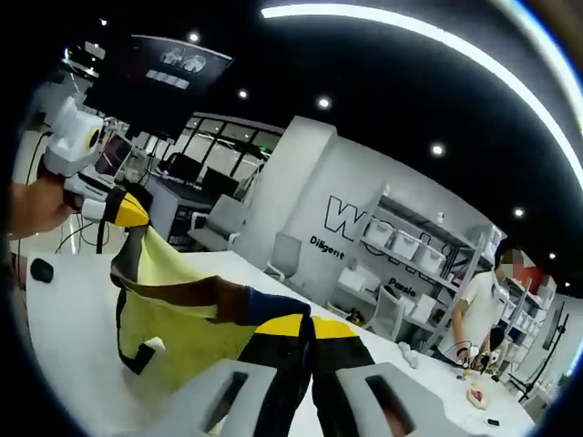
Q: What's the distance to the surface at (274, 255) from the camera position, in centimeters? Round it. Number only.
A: 197
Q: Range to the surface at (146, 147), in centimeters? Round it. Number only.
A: 449
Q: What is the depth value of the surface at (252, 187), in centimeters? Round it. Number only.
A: 255
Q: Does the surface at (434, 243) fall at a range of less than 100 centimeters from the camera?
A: nope
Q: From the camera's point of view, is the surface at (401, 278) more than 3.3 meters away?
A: nope
